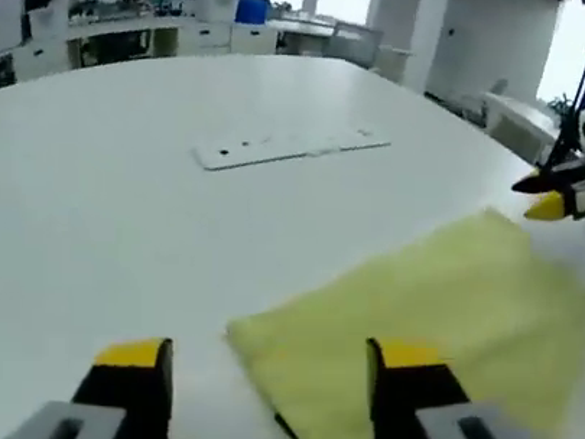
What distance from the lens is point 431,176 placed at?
0.394 metres

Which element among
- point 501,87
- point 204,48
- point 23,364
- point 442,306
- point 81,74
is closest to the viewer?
point 23,364

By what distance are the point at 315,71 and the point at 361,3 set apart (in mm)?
5282

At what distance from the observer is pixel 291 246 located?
0.242 m

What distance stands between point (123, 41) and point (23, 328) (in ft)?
9.974

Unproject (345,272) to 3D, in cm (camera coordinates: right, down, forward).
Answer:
(4.1, 4.0, 23.0)

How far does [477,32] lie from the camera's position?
11.471 feet

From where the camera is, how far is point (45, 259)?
17.6cm

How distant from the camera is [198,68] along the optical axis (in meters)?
0.632

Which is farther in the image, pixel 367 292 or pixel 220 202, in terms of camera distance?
pixel 220 202

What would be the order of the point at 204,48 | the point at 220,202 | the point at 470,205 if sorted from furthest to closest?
1. the point at 204,48
2. the point at 470,205
3. the point at 220,202

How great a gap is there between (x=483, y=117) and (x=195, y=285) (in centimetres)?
321.6

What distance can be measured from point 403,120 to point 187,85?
433mm

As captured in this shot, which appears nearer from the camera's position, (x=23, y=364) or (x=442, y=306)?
(x=23, y=364)

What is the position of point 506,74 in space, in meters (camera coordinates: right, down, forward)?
(3.290, -2.148, 3.397)

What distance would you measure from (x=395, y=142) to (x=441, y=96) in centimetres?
502.0

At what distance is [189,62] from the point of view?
67.6 centimetres

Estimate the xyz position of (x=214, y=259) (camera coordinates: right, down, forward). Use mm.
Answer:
(-57, 29, 217)

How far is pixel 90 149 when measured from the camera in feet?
0.984

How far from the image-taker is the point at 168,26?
1.670m

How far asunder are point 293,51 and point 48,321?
10.520 feet

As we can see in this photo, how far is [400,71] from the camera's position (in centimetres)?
357.5

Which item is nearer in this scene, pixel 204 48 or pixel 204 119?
pixel 204 119
